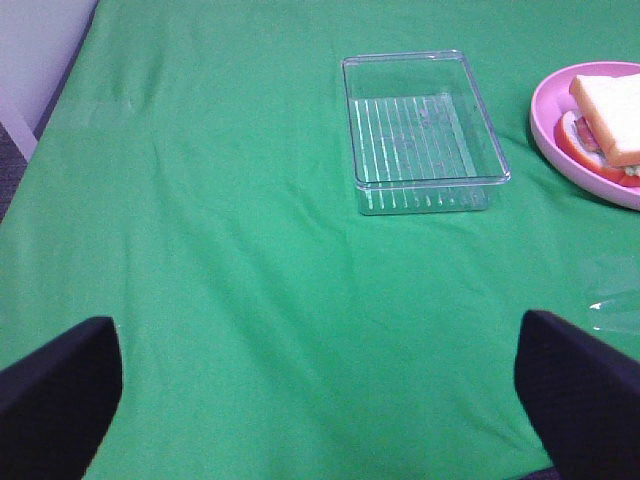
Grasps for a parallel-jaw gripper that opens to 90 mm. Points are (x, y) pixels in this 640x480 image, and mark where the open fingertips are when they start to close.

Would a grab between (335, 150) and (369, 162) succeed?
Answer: No

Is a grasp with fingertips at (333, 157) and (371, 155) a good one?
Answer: Yes

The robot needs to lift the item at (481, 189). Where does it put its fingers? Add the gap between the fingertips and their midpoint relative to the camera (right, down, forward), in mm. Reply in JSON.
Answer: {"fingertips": [[445, 115], [489, 101]], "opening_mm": 54, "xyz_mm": [157, -115, 520]}

